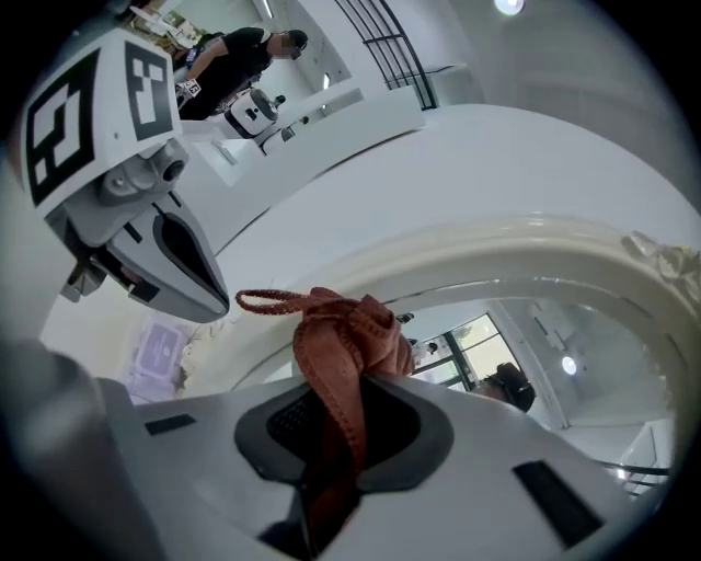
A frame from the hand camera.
Q1. camera to the point located at (345, 334) distance pls
(in centimeters)
A1. Approx. 9.5 centimeters

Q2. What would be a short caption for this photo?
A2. Gripper holding a reddish-brown fabric item near a mirror

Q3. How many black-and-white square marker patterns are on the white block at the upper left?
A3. Two

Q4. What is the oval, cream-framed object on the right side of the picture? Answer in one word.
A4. Mirror

Q5. How far is it from the point located at (345, 334) over to point (233, 192) (centimeters)?
A5. Approx. 114.6 centimeters

Q6. How far do you reckon point (360, 288) is from point (460, 290) (centimeters)?
A6. Approx. 8.1 centimeters

